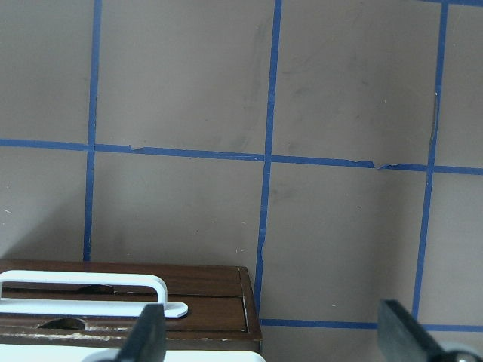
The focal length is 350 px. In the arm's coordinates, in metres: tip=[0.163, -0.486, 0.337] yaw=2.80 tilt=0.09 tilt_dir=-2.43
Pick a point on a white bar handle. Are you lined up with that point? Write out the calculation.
White bar handle: pixel (155, 282)
Spot straight below the gripper: (242, 218)
Error right in the image ≈ -0.092 m
Error up in the image ≈ -0.045 m
Image right, in the arm's axes = (cos(yaw), sin(yaw)) = (cos(2.80), sin(2.80)) = (-0.942, 0.335)
Image up, in the arm's axes = (-sin(yaw), cos(yaw)) = (-0.335, -0.942)
Move = error right · image right + error up · image up = -0.092 · (-0.942, 0.335) + (-0.045) · (-0.335, -0.942) = (0.102, 0.012) m
Target = tip + move = (0.163, -0.486) + (0.102, 0.012) = (0.265, -0.474) m
Length of the move = √(0.102² + 0.012²) = 0.103 m
Lined up (within 0.02 m)? 0.103 ≥ 0.02, so no
